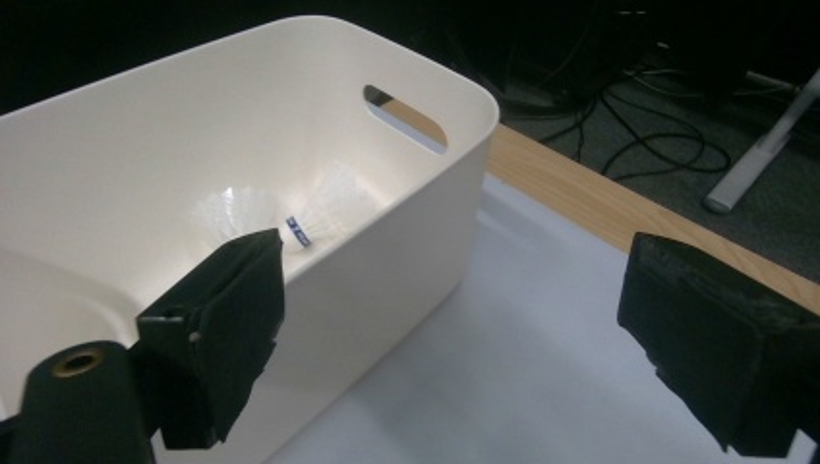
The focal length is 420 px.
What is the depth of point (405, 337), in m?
0.289
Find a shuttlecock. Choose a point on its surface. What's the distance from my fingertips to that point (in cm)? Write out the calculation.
Where the fingertips would meet: pixel (442, 256), depth: about 11.2 cm
Shuttlecock: pixel (339, 207), depth: about 33.7 cm
Forward = object depth - fingertip depth = 33.7 - 11.2 = 22.5 cm
Right of the fingertips: about -6.5 cm
Down from the fingertips: about -2.5 cm
Total distance = sqrt(forward^2 + right^2 + down^2) = sqrt(22.5^2 + (-6.5)^2 + (-2.5)^2) = 23.6 cm
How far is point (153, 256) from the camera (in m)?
0.306
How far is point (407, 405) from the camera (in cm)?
26.0
